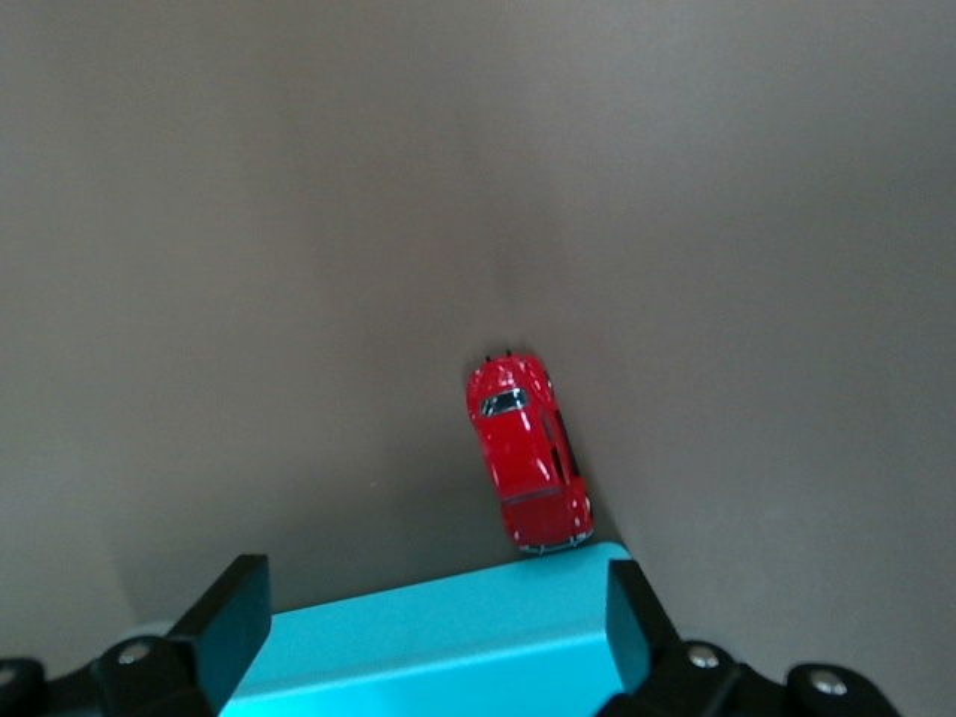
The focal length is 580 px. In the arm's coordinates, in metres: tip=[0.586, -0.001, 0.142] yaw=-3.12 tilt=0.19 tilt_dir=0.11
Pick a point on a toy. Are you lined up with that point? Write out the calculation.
Toy: at (528, 457)
Going straight down, the gripper lands at: (496, 464)
Error right in the picture ~ 0.014 m
Error up in the picture ~ 0.004 m
Picture right, in the arm's axes = (cos(yaw), sin(yaw)) = (cos(-3.12), sin(-3.12)) = (-1.000, -0.022)
Picture up, in the arm's axes = (-sin(yaw), cos(yaw)) = (0.022, -1.000)
Move = error right * picture right + error up * picture up = 0.014 * (-1.000, -0.022) + 0.004 * (0.022, -1.000) = (-0.014, -0.004) m
Goal = tip + move = (0.586, -0.001) + (-0.014, -0.004) = (0.572, -0.005) m
Length of the move = sqrt((-0.014)**2 + (-0.004)**2) = 0.015 m
Lined up (within 0.02 m)? 0.015 < 0.02, so yes
